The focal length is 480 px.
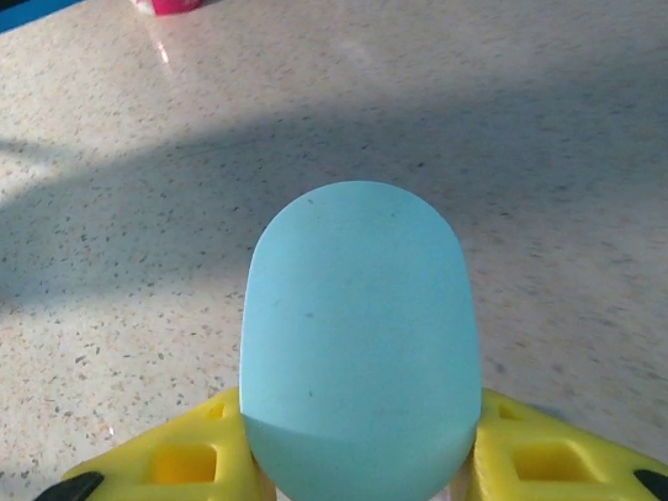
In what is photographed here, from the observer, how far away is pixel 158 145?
357mm

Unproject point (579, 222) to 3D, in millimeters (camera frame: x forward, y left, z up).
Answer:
(261, -137, 16)

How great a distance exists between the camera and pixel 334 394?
0.08m

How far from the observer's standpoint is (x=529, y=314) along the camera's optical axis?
0.782 feet

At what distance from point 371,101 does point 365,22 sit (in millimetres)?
99

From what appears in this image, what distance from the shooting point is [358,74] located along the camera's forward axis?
14.28 inches

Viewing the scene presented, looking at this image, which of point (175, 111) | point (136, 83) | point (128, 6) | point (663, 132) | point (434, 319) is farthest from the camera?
point (128, 6)

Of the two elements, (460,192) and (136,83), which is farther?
(136,83)

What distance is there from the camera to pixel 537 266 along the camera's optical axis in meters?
0.25

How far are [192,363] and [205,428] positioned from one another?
19.0 cm

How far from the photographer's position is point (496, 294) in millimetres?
247

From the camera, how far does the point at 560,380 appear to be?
0.717ft

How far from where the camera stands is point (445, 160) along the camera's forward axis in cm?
30.2

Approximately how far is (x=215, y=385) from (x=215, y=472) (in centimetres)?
18.6

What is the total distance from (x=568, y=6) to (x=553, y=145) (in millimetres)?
152

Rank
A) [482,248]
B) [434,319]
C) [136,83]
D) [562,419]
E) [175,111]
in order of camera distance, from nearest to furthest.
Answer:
1. [434,319]
2. [562,419]
3. [482,248]
4. [175,111]
5. [136,83]

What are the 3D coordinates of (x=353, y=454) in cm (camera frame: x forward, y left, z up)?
(7.4, -0.3, -3.1)

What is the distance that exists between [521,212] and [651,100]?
12.7 centimetres

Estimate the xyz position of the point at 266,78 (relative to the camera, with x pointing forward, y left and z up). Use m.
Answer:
(0.379, 0.053, 0.136)

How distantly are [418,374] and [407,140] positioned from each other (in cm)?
26.0

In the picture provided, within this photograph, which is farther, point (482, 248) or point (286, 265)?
point (482, 248)

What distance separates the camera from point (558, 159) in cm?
28.7
